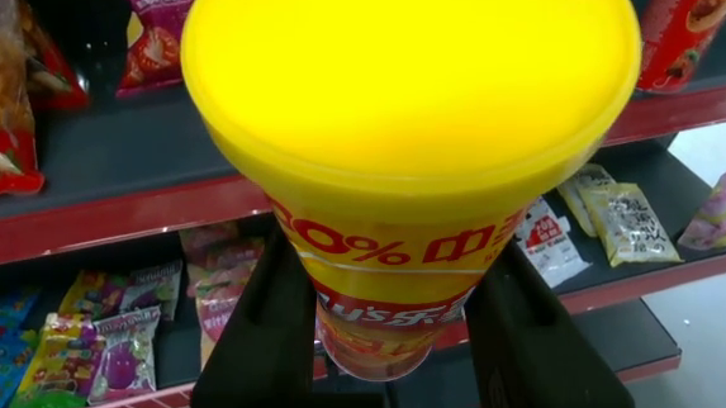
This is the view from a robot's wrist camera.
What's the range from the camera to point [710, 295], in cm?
about 136.6 centimetres

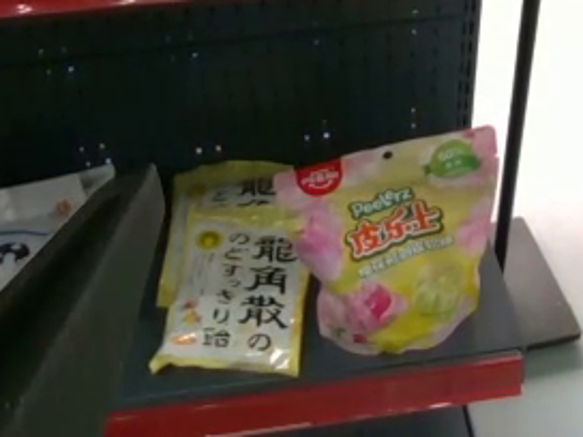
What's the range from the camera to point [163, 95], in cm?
about 76.1 centimetres

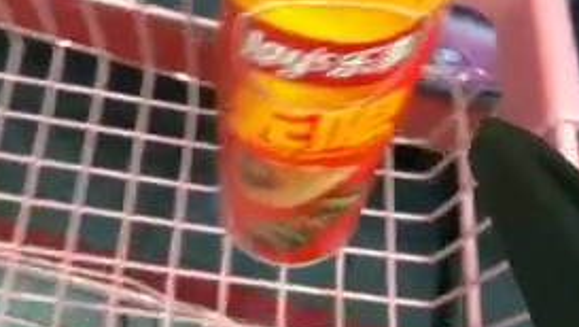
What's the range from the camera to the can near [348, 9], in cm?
about 17.0 centimetres

